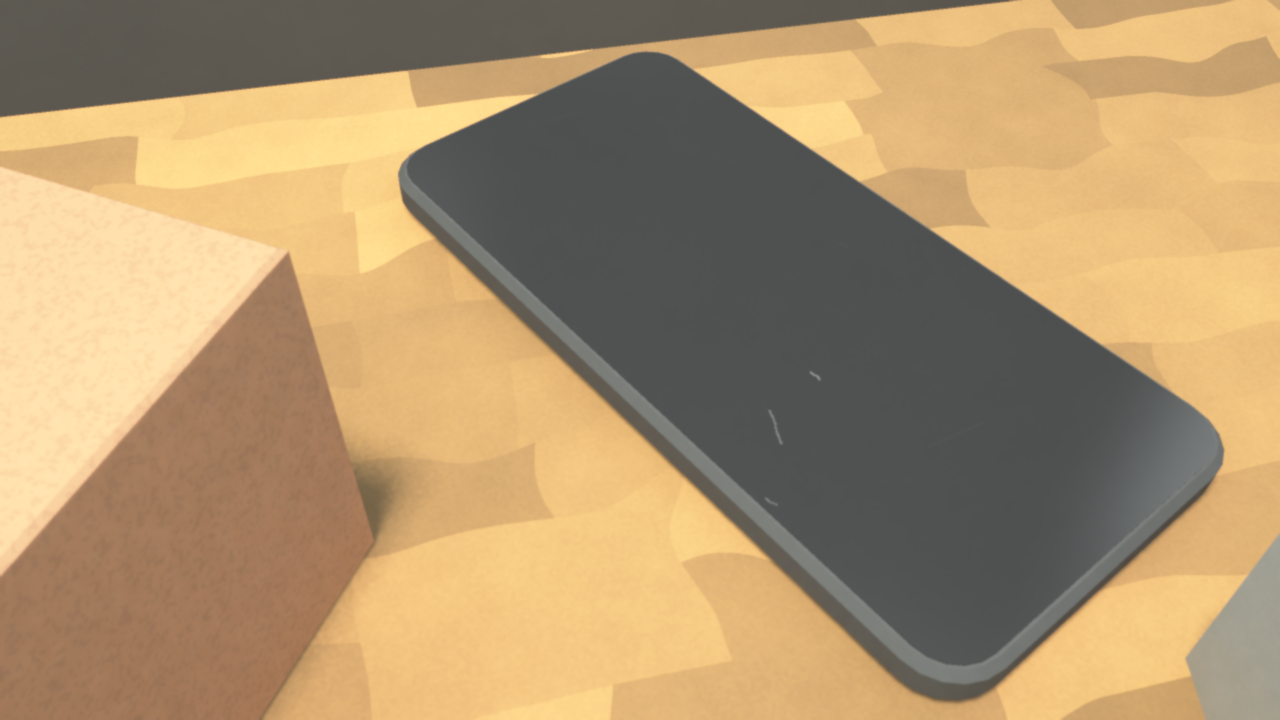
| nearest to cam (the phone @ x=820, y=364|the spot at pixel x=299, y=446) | spot at pixel x=299, y=446 |
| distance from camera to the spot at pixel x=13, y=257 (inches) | 5 |
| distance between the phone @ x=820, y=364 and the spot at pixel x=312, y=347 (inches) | 4 |
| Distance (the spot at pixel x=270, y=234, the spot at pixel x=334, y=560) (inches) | 3 |
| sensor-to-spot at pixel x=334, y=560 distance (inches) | 7 |
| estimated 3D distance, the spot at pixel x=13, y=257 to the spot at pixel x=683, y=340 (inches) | 4 |
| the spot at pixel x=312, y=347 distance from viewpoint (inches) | 6 |
